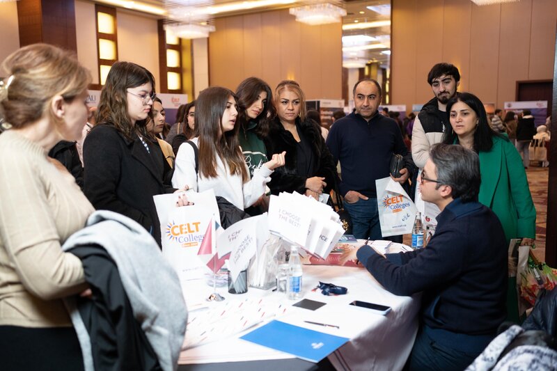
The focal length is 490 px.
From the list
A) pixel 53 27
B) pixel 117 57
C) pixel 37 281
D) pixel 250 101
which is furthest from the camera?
pixel 117 57

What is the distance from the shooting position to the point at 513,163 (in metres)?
2.96

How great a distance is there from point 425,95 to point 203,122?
479 inches

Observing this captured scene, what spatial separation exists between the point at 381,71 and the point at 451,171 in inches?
620

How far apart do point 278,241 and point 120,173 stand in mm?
805

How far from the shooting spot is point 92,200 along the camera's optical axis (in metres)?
2.16

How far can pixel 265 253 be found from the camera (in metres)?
2.03

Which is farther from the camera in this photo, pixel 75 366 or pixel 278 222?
pixel 278 222

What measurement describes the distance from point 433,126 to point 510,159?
2.03 ft

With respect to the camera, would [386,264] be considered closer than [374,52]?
Yes

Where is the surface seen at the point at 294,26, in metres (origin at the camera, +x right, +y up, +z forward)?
(0.51, 4.91, 15.05)

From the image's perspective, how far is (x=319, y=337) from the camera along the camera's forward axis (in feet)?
5.16

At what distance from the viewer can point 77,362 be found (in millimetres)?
1214

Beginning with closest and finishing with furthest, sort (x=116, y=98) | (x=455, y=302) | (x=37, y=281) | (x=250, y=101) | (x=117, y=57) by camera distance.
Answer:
(x=37, y=281) → (x=455, y=302) → (x=116, y=98) → (x=250, y=101) → (x=117, y=57)

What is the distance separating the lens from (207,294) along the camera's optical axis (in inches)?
78.7

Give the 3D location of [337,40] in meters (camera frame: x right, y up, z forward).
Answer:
(1.75, 4.32, 14.52)

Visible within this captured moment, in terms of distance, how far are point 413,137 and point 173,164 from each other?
1848 millimetres

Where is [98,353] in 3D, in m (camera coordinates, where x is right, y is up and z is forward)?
(-0.44, -0.41, 1.19)

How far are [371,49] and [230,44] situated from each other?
459 cm

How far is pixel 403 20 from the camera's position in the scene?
13703mm

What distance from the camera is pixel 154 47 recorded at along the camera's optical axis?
1533 centimetres

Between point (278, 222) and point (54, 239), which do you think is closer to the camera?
point (54, 239)

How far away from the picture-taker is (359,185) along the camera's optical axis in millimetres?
3758
